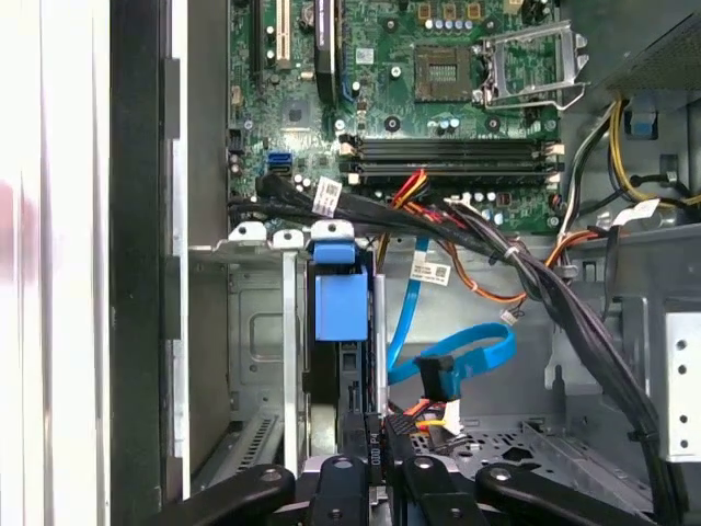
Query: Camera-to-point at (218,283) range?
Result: 30.1cm.
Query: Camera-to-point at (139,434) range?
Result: 15.8cm.
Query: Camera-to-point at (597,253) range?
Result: 27.5cm.
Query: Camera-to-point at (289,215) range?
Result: 26.3cm.
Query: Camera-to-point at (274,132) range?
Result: 32.0cm.
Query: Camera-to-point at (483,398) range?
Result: 33.6cm.
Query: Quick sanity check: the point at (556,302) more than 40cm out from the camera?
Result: No.
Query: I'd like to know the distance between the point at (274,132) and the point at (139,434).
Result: 23.0cm.
